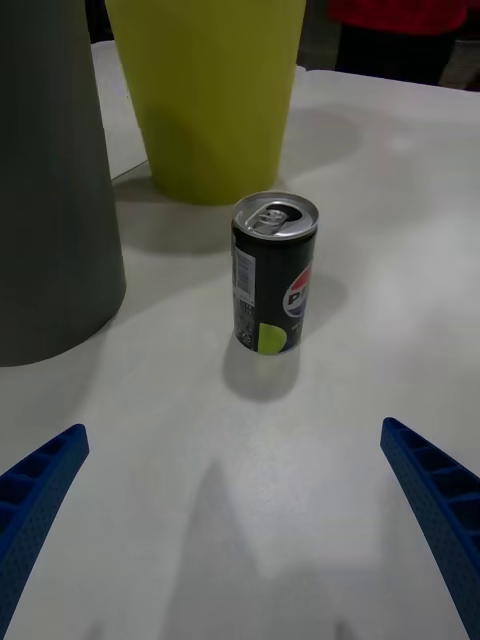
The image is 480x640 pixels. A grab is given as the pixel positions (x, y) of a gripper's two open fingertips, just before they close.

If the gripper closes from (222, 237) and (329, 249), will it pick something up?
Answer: Yes

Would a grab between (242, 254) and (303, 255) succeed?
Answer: No

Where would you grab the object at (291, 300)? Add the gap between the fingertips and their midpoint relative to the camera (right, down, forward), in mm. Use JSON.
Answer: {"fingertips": [[217, 252], [330, 257]], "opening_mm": 73, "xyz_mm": [22, -43, 254]}

